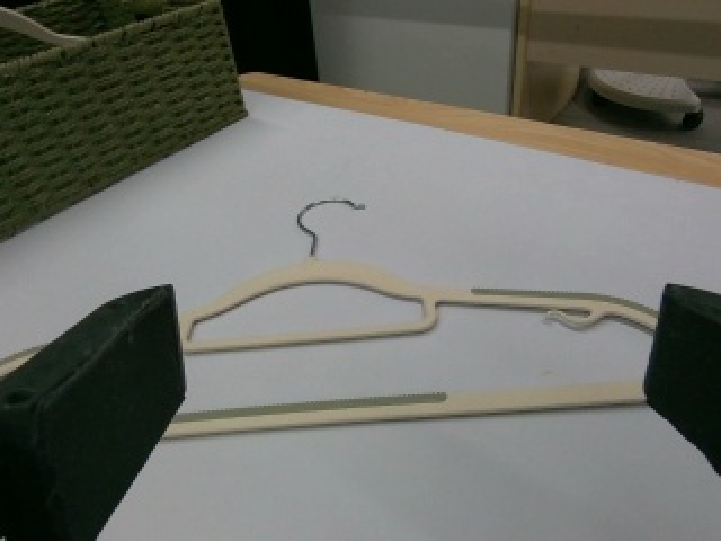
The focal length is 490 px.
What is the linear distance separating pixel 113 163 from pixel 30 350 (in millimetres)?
214

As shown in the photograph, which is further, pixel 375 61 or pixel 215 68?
pixel 375 61

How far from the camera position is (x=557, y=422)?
22.2cm

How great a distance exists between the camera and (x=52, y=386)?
6.0 centimetres

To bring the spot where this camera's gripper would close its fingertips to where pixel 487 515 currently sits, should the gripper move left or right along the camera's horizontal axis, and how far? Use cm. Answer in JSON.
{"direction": "right", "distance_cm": 4.1}

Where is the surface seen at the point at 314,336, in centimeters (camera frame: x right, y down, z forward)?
(-2.6, 3.8, 28.0)

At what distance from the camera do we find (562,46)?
4.406 feet

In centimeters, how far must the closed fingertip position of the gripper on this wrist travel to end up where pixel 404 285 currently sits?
19.3

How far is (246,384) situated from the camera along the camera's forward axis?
0.26 metres

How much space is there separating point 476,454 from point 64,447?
188 millimetres

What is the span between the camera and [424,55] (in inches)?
61.84

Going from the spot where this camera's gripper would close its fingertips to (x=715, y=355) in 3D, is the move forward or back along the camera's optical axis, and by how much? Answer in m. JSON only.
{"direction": "back", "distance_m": 0.036}

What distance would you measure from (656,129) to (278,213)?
1.71 m

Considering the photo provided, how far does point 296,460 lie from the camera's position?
0.736 ft

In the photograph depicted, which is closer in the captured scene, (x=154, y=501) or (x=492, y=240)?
(x=154, y=501)

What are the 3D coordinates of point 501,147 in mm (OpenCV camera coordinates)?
(125, -108, 429)

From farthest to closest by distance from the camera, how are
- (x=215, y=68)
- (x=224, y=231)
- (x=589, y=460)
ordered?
(x=215, y=68), (x=224, y=231), (x=589, y=460)

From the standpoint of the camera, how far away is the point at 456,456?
21.6 centimetres

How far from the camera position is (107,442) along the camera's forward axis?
0.227 ft

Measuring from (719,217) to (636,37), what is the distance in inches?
45.37

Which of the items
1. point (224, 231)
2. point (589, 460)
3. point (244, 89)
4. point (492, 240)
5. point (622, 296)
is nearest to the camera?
point (589, 460)

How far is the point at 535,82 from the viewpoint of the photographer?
5.027ft

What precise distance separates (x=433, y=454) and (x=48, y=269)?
31.7 centimetres

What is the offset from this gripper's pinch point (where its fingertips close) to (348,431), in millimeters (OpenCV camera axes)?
(-16, 70, 120)

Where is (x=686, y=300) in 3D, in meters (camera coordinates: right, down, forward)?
(0.056, 0.005, 0.082)

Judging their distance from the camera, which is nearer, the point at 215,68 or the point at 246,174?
the point at 246,174

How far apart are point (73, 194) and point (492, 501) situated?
42.1 centimetres
